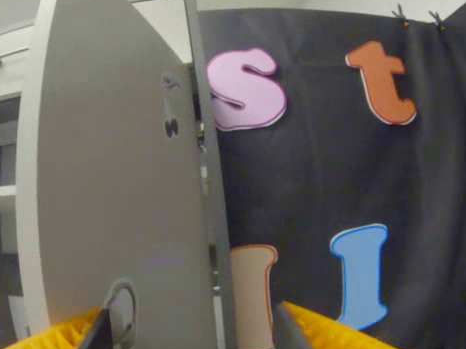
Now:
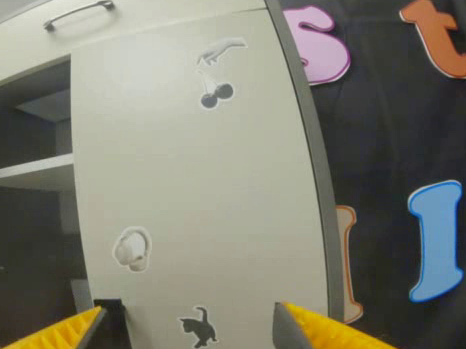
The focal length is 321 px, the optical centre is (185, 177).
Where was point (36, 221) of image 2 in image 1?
out of view
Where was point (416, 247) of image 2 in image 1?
[338, 285]
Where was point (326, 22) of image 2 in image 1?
[269, 65]
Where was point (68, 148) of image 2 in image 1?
[12, 175]
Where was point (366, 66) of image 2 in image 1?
[302, 111]
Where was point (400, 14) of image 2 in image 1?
[346, 58]
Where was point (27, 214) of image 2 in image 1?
out of view
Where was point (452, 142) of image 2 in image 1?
[382, 187]
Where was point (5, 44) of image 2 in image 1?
out of view
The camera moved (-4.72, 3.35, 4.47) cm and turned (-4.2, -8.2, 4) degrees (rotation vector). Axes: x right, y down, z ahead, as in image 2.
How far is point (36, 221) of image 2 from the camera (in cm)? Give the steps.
In image 1: out of view, so can't triangulate
Depth by eye ≈ 58.3 cm
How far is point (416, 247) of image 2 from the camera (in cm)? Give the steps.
In image 1: (338, 285)
Lens distortion: too large to triangulate
Depth by eye ≈ 55.2 cm
